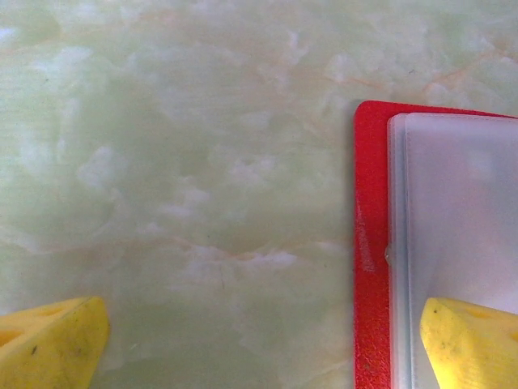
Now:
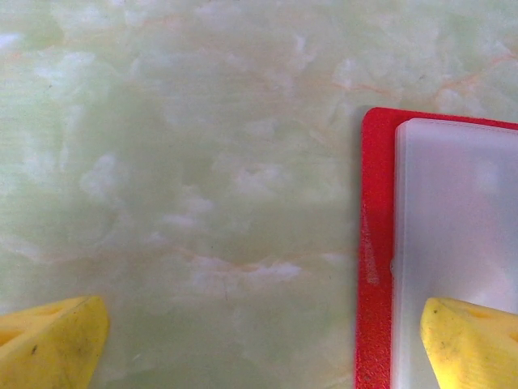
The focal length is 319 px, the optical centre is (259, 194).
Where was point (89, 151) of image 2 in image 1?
[86, 143]
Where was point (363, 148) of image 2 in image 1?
[355, 140]
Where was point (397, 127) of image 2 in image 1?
[389, 119]
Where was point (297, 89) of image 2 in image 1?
[291, 83]
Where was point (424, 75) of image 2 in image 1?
[413, 70]
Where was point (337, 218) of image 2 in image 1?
[332, 207]
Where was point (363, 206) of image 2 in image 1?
[357, 195]
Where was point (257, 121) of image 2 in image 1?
[252, 114]
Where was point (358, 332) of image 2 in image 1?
[354, 319]
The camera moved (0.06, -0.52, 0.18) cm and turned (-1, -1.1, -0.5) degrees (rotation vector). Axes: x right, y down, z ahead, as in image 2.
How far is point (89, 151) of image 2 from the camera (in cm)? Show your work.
Match in image 1: (86, 143)
Lens distortion: small
With the camera's turn undone = (86, 143) rotated by (1, 1.1, 0.5) degrees = (94, 136)
Shift in y = 136 - 151 = -15 px
Pixels from centre = 136 - 194 = -58 px
Depth = (focal length × move down - pixels from centre × move ahead) / shift = (319 × (-0.52) - (-58) × 0.18) / (-15) = (-165.88 - (-10.44)) / (-15) = -155.44 / (-15) = 10.4 cm
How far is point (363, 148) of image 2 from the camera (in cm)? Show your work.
Match in image 1: (355, 140)
Lens distortion: small
With the camera's turn undone = (355, 140) rotated by (1, 1.1, 0.5) degrees = (363, 135)
Shift in y = 135 - 148 = -13 px
Pixels from centre = 135 - 194 = -59 px
Depth = (focal length × move down - pixels from centre × move ahead) / shift = (319 × (-0.52) - (-59) × 0.18) / (-13) = (-165.88 - (-10.62)) / (-13) = -155.26 / (-13) = 11.9 cm
